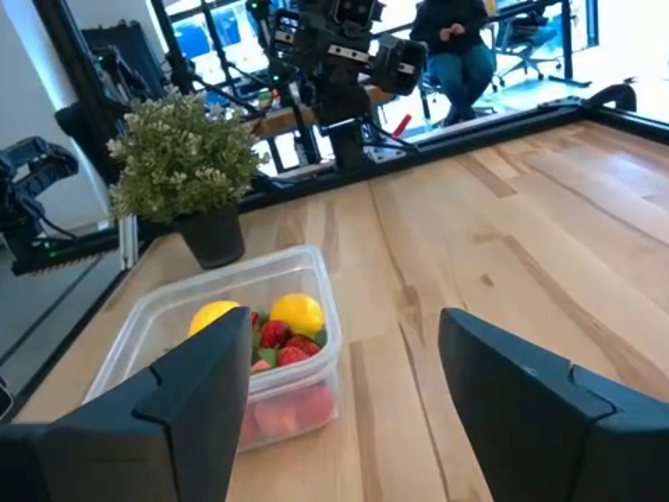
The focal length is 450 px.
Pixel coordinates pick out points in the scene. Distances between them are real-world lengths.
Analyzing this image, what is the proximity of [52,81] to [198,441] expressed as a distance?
13.144 ft

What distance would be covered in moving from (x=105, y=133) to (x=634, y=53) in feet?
14.710

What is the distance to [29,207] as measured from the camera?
80.3 centimetres

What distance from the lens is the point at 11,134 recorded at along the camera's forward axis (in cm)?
328.8

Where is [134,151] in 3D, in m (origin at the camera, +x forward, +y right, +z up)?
(0.493, -0.222, 0.110)

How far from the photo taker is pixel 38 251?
806mm

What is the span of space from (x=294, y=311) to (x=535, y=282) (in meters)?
0.201

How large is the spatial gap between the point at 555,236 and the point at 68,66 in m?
0.721

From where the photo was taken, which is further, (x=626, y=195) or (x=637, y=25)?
(x=637, y=25)

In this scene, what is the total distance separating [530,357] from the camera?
0.080 m

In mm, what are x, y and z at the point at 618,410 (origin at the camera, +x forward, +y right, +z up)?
(63, 38, -22)

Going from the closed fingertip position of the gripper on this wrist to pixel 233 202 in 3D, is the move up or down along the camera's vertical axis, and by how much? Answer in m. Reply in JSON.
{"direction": "up", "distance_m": 0.076}

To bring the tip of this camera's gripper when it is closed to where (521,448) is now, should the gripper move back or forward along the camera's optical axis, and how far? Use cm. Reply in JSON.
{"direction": "back", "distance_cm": 3.3}

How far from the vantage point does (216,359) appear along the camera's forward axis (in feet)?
0.251

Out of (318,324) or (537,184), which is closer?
(318,324)

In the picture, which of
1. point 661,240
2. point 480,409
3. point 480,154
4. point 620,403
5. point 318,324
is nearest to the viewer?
point 620,403

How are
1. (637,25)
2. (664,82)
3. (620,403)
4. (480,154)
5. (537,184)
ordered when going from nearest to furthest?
(620,403) < (537,184) < (480,154) < (664,82) < (637,25)

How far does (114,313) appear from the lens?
1.799 feet

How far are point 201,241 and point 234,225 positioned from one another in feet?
0.154

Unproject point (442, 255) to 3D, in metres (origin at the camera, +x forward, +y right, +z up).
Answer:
(0.461, 0.107, -0.005)

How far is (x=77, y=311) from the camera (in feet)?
1.907

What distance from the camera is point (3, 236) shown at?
31.33 inches

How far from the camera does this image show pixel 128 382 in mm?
68

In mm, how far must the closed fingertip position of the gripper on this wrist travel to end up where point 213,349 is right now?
40

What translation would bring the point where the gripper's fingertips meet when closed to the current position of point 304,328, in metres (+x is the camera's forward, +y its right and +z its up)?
(0.252, -0.030, -0.043)

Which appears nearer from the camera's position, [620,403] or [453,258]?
[620,403]

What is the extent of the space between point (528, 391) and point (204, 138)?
1.596ft
